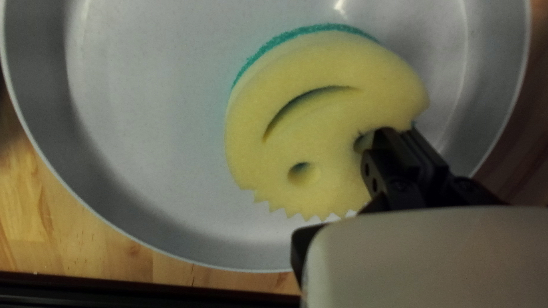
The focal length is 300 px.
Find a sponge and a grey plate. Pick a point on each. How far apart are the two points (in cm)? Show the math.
Sponge: at (326, 88), depth ≈ 14.0 cm
Grey plate: at (122, 66), depth ≈ 15.9 cm
Gap in the image plane ≈ 10.5 cm
Depth gap = 15.9 - 14.0 = 1.9 cm
Distance = √(gap in the image plane² + depth gap²) = √(10.5² + 1.9²) = 10.7 cm
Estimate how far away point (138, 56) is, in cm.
15.7
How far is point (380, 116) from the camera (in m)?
0.141
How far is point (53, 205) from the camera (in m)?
0.212
